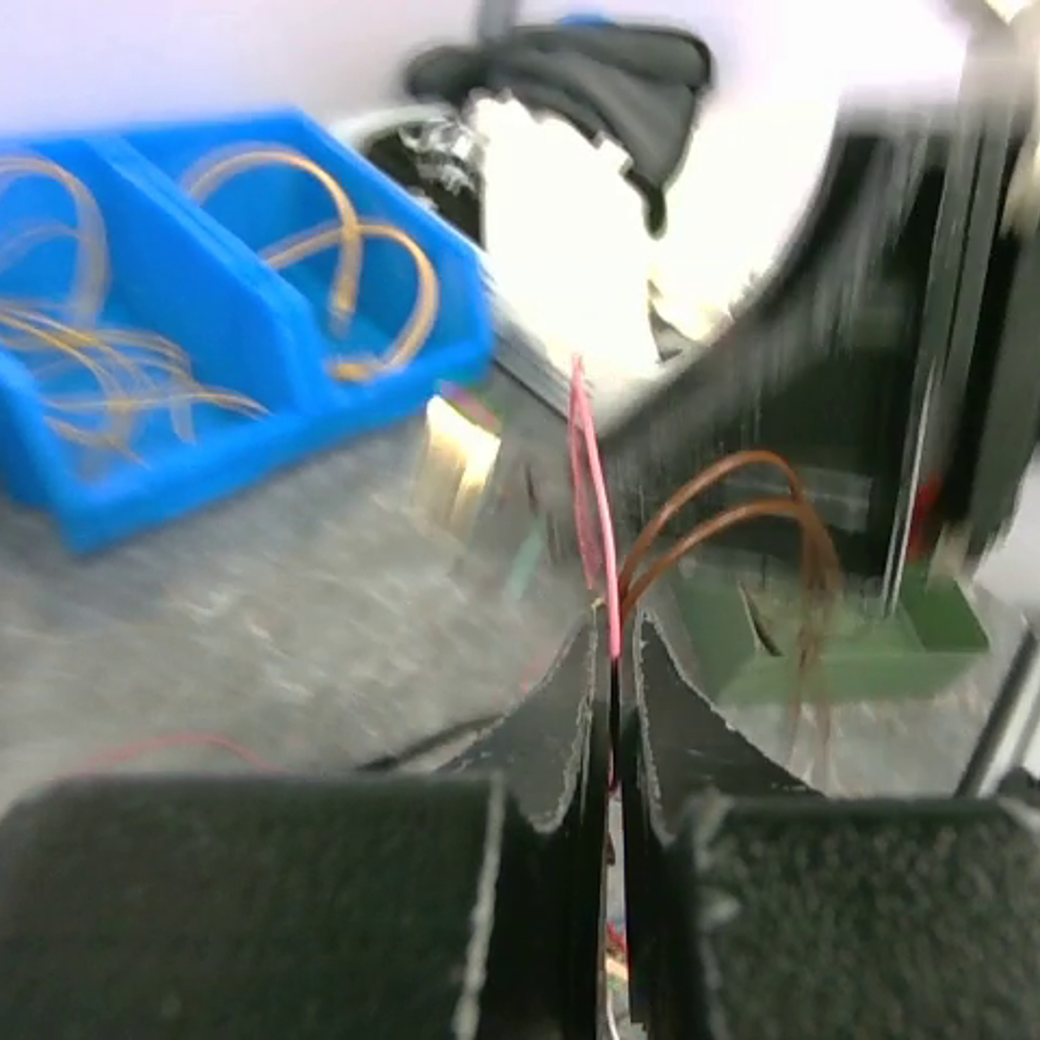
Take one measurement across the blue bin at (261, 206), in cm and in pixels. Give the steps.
Actual size ≈ 24.5 cm
Edge pixels: (243, 118), (438, 383)
Size in pixels = √((438 - 243)² + (383 - 118)²) = 329 px
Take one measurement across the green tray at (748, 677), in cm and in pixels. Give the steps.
Actual size ≈ 21.0 cm
Edge pixels: (690, 634), (984, 634)
Size in pixels = 984 - 690 = 294 px
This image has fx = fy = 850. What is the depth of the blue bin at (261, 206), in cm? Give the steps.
Depth = focal length · actual size / size in pixels = 850 · 24.5 / 329 = 63.3 cm
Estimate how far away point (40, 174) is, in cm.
51.3
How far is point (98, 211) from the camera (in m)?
0.546
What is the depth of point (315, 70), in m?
0.684
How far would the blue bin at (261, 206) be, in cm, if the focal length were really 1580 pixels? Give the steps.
Depth = focal length · actual size / size in pixels = 1580 · 24.5 / 329 = 117.7 cm
